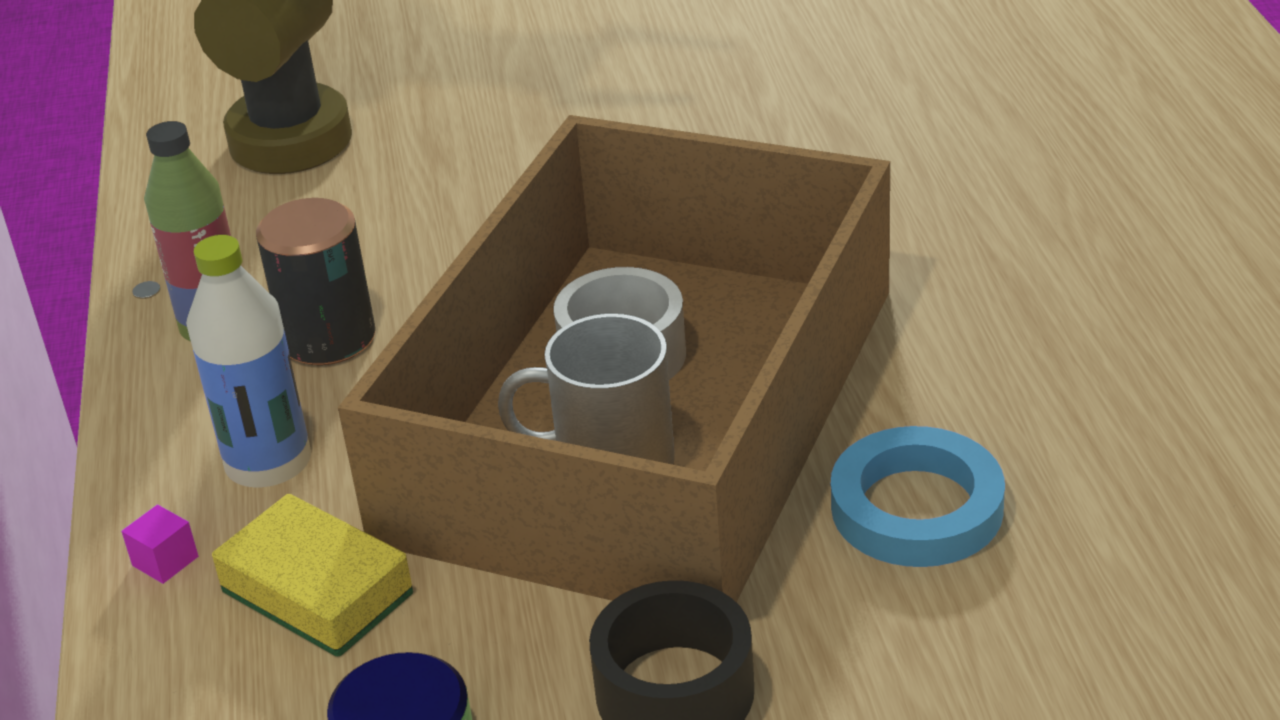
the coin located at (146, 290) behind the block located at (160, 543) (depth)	0.29 m
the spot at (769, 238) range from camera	1.54 m
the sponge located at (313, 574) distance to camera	1.28 m
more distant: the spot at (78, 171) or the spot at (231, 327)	The spot at (78, 171)
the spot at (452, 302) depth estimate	1.39 m
